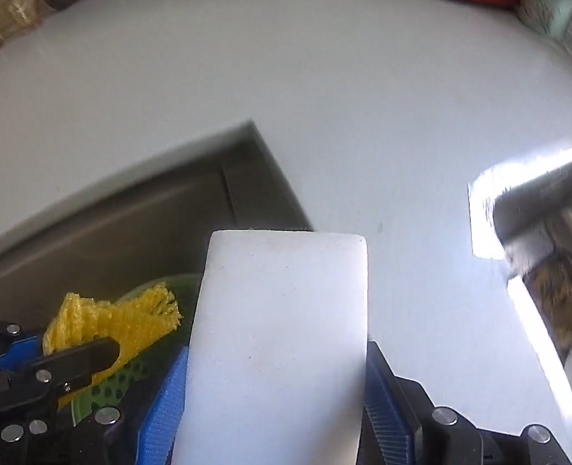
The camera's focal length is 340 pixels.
- please estimate depth for the point at pixel (109, 392)
I need it in centimetres.
= 32.6
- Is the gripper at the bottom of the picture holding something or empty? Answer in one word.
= Holding
- How distant is the point at (312, 118) from the white foam block at pixel (275, 371)? I need it in centimetres.
= 18.3
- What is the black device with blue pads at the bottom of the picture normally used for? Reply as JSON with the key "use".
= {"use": "gripping and picking up objects"}
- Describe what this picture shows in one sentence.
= A black robotic gripper with blue pads holds a smooth white object over a pale countertop with a sink-like opening, where a yellow textured item and something green with holes can be seen.
- How far into the scene is the white foam block at pixel (275, 371), counting from the camera? I need it in centimetres.
= 10.4
- What is the depth value of the point at (327, 97)? I need it in centimetres.
= 24.7
